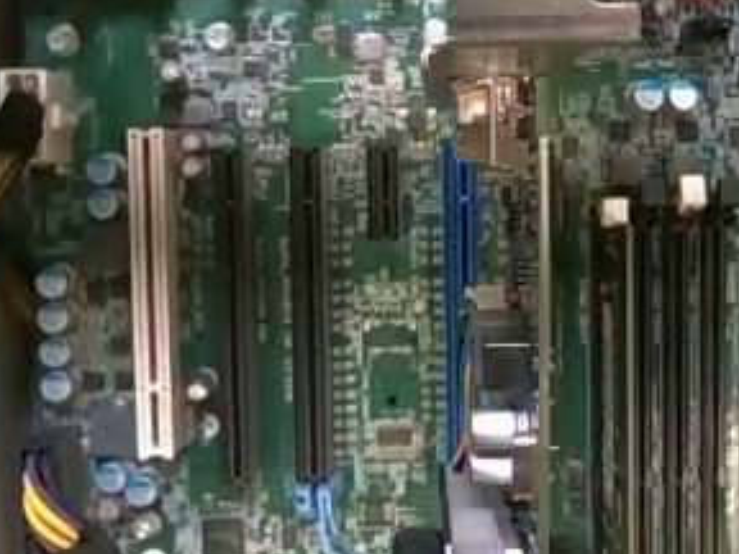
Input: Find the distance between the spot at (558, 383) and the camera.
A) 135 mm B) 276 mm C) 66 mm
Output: B)
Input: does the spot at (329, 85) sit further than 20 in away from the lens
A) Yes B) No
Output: B)
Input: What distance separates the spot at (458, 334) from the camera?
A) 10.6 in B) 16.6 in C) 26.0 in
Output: A)
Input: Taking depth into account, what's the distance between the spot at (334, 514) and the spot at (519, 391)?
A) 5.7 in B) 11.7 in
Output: A)
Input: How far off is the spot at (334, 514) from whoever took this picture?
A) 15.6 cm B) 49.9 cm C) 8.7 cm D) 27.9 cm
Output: D)
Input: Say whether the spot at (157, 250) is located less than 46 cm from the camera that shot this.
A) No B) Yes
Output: B)
